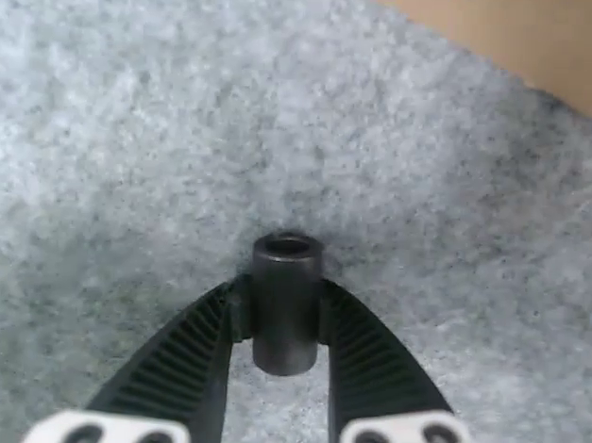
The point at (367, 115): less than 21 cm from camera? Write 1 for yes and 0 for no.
1
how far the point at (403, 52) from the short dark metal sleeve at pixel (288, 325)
Around 7.3 cm
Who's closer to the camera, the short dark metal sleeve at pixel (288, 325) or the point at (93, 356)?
The short dark metal sleeve at pixel (288, 325)
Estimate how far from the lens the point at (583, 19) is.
Around 9.8 cm
